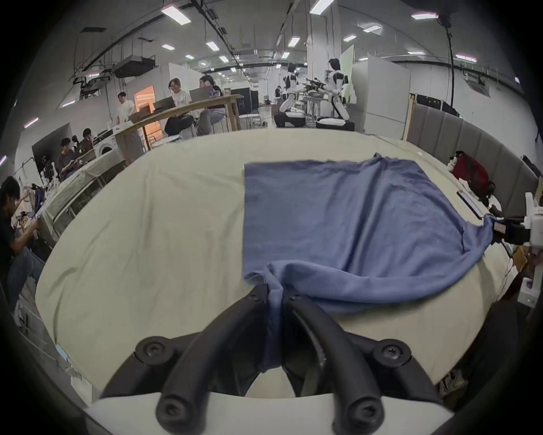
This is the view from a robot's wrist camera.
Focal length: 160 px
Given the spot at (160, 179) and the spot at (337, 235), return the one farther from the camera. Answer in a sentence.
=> Given the spot at (160, 179) and the spot at (337, 235), the farther one from the lens is the spot at (160, 179).
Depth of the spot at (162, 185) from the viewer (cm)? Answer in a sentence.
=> Along the camera's viewing axis, the spot at (162, 185) is 40.0 cm out.
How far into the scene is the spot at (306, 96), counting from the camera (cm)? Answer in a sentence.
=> The distance between the camera and the spot at (306, 96) comes out to 299.0 cm.
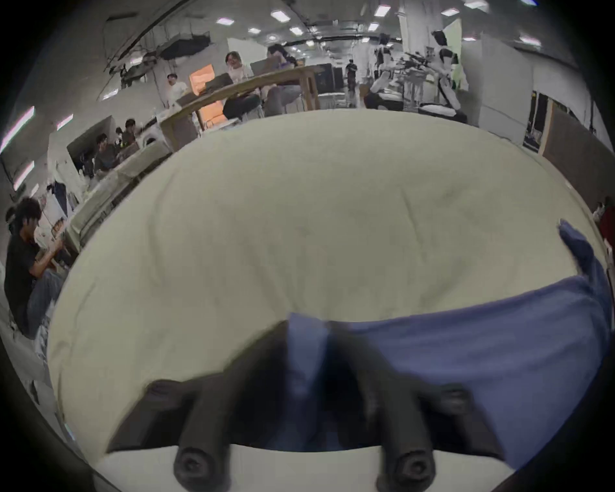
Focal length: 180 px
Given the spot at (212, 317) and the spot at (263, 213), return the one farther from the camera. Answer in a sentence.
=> Given the spot at (212, 317) and the spot at (263, 213), the farther one from the lens is the spot at (263, 213).
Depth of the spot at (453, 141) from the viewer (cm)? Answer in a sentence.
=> Along the camera's viewing axis, the spot at (453, 141) is 31.1 cm out.
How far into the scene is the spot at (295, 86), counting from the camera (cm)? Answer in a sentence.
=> The distance between the camera and the spot at (295, 86) comes out to 173.3 cm.
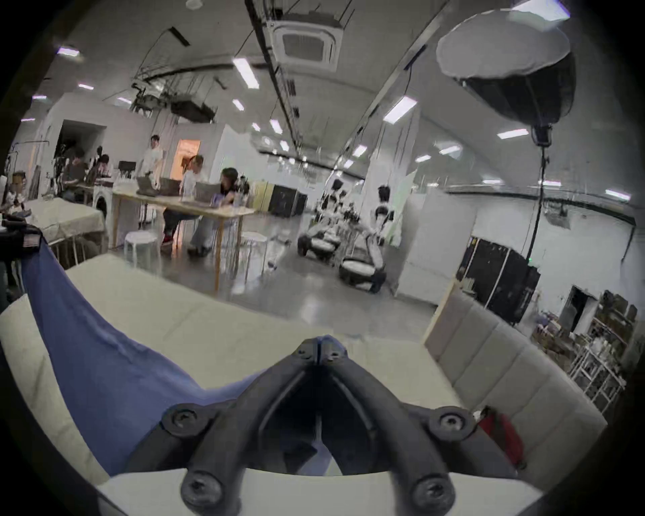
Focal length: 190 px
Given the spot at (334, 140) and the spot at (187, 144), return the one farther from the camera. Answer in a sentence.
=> Given the spot at (334, 140) and the spot at (187, 144), the farther one from the lens is the spot at (334, 140).
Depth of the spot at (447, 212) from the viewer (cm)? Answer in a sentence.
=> Along the camera's viewing axis, the spot at (447, 212) is 243.9 cm out.
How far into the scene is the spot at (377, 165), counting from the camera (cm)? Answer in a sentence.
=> The distance between the camera and the spot at (377, 165) comes out to 506.1 cm.
